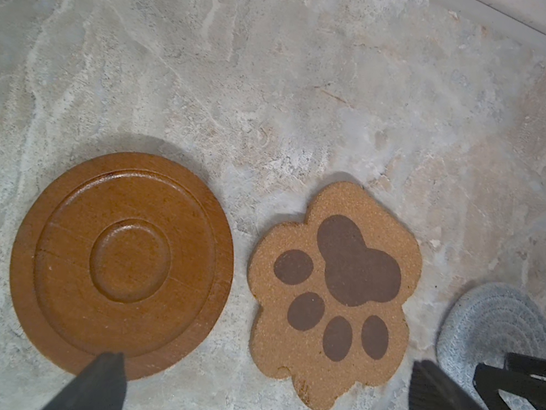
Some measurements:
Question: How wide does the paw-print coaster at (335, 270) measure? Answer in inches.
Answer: 4.9 in wide.

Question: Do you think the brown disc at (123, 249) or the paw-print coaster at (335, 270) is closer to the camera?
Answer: The brown disc, I think.

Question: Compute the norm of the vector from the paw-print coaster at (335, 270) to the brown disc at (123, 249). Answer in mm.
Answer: Close to 126 mm.

